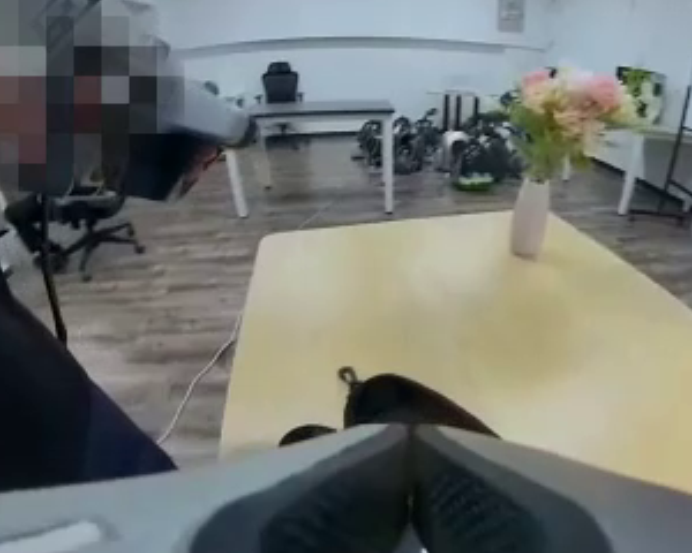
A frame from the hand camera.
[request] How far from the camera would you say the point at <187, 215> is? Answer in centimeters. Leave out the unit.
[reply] 297.7
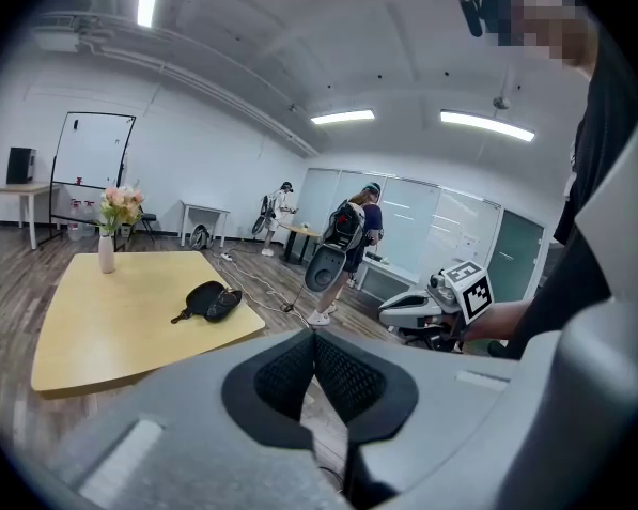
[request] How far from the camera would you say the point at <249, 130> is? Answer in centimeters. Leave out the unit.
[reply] 290.1
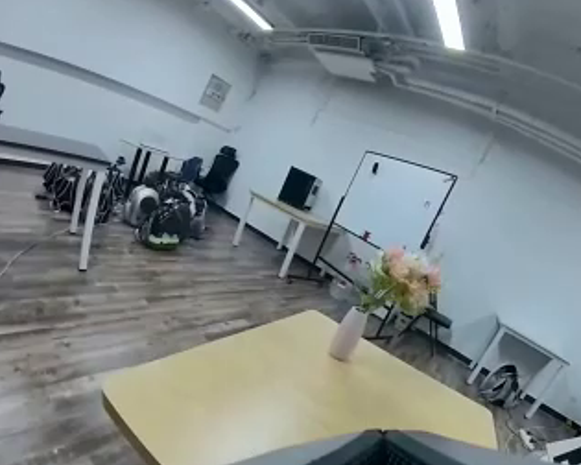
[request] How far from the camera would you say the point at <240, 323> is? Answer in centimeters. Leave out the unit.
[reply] 214.1
